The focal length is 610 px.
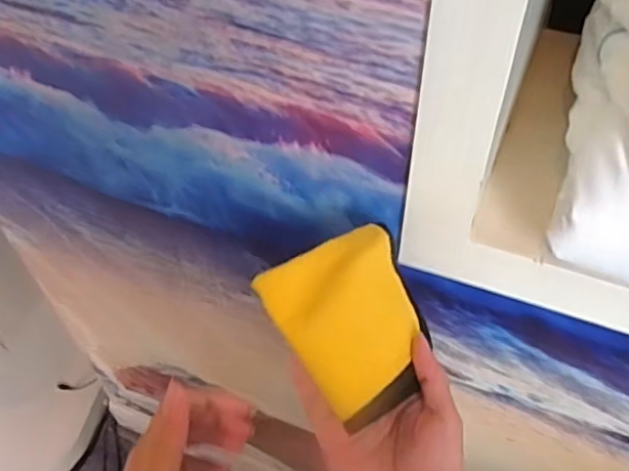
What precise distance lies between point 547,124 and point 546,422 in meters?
0.29

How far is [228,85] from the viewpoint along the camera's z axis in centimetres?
43.9

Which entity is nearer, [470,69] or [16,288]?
[470,69]

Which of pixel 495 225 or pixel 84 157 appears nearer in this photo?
pixel 495 225

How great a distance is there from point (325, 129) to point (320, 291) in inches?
4.70

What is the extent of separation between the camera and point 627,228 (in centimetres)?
37.3

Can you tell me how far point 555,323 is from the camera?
19.40 inches

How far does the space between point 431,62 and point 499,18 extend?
4.8 centimetres

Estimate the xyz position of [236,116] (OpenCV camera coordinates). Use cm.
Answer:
(-5.9, -8.9, 45.8)

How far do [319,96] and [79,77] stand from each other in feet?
0.70

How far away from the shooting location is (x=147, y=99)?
48.8 centimetres

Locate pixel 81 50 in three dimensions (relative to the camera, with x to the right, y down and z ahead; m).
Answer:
(-0.180, -0.142, 0.472)

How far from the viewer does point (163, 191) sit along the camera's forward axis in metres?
0.57

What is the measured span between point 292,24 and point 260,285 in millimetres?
166

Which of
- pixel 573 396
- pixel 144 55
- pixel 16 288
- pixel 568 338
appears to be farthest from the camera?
pixel 16 288

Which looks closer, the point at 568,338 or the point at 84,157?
the point at 568,338

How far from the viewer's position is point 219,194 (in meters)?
0.54

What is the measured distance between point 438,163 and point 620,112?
0.374ft

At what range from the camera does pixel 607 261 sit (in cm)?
38.7

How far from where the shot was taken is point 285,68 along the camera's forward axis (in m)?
0.41

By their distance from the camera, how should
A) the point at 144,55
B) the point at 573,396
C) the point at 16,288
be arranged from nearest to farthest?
the point at 144,55 < the point at 573,396 < the point at 16,288

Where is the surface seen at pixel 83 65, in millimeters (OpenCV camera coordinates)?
(-183, -135, 484)

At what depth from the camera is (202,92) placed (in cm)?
45.6
